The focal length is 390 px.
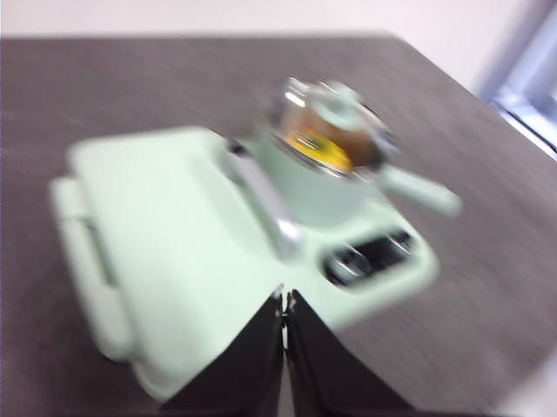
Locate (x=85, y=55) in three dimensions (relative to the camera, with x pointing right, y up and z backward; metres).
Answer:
(-0.327, 0.253, -0.651)

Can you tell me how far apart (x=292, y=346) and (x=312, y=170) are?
300mm

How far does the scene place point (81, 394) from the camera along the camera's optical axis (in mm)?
332

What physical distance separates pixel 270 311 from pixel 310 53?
2.843 ft

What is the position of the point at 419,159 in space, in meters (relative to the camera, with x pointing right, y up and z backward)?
(0.243, 0.090, -0.720)

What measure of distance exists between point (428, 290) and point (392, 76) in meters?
0.592

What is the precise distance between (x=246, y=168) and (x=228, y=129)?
0.860 ft

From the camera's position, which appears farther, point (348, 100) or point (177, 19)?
point (177, 19)

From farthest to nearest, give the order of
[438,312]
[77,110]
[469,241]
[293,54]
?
[293,54] → [469,241] → [77,110] → [438,312]

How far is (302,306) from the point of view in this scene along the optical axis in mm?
107

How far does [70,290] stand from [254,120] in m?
0.390

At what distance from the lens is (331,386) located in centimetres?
7.3

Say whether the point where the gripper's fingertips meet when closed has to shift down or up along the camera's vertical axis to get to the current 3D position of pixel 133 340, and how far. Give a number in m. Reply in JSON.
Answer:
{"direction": "down", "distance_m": 0.068}

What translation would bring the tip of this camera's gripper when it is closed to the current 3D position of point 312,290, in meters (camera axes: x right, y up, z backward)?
(0.026, -0.049, -0.256)

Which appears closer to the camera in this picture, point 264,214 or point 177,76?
point 264,214

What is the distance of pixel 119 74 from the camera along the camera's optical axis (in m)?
0.642

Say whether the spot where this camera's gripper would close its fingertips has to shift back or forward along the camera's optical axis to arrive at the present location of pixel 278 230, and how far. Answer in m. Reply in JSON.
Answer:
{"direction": "forward", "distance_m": 0.234}

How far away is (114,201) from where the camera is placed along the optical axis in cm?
36.2

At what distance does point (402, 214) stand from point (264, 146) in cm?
27.9

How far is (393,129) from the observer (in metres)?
0.768

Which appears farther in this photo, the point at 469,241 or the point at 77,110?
the point at 469,241

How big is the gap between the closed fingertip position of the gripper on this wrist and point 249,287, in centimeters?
22.2

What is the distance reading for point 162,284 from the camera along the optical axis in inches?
12.61

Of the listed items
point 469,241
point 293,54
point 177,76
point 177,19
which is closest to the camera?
point 469,241

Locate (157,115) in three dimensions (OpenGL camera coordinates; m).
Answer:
(-0.192, 0.141, -0.600)

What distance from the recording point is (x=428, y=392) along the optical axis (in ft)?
1.364

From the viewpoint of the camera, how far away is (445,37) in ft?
4.112
